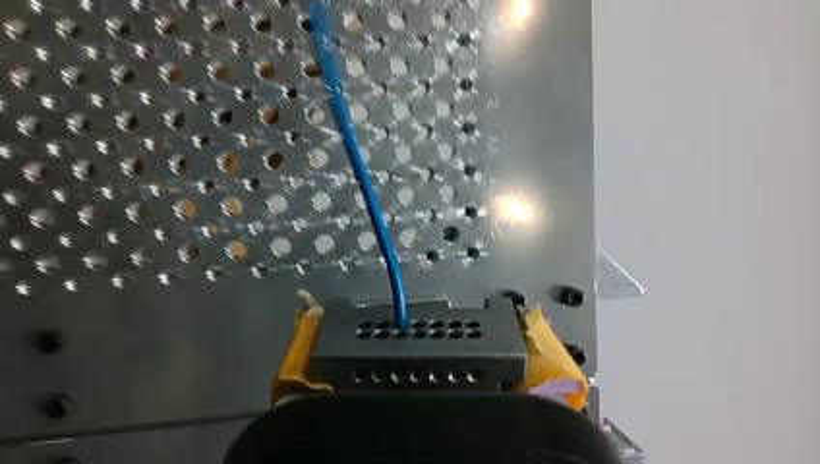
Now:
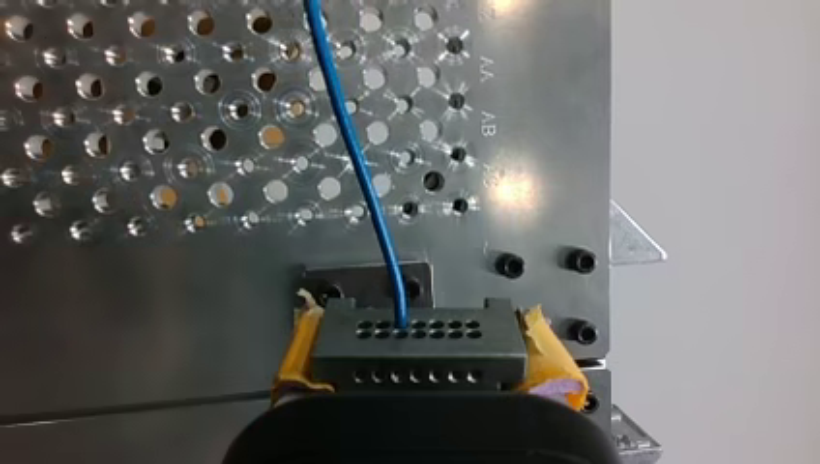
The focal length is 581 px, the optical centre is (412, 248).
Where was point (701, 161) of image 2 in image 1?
[671, 212]
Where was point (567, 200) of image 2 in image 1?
[560, 247]
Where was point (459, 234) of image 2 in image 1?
[471, 276]
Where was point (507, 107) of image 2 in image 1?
[510, 173]
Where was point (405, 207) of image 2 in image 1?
[427, 255]
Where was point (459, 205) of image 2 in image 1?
[471, 253]
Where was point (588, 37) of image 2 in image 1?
[575, 117]
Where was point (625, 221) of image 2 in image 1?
[609, 263]
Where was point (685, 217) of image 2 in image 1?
[659, 258]
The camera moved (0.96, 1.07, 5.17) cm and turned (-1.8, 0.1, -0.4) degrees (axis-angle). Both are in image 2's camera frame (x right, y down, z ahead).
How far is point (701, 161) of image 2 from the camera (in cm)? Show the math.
In image 1: (671, 212)
Lens distortion: small
Corrected for the turn = (671, 212) rotated by (1.8, -0.1, 0.4) degrees = (671, 195)
Disparity in y = 195 - 161 = 34 px
Pixels from centre = 195 - 248 = -53 px
Depth = (focal length * move down - pixels from centre * move ahead) / disparity = (581 * 1.07 - (-53) * 5.17) / 34 = (621.67 - (-274.01)) / 34 = 895.68 / 34 = 26.3 cm
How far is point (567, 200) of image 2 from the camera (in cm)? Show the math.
In image 1: (560, 247)
Lens distortion: small
Corrected for the turn = (560, 247) rotated by (1.8, -0.1, 0.4) degrees = (559, 230)
Disparity in y = 230 - 200 = 30 px
Pixels from centre = 230 - 248 = -18 px
Depth = (focal length * move down - pixels from centre * move ahead) / disparity = (581 * 1.07 - (-18) * 5.17) / 30 = (621.67 - (-93.06)) / 30 = 714.73 / 30 = 23.8 cm
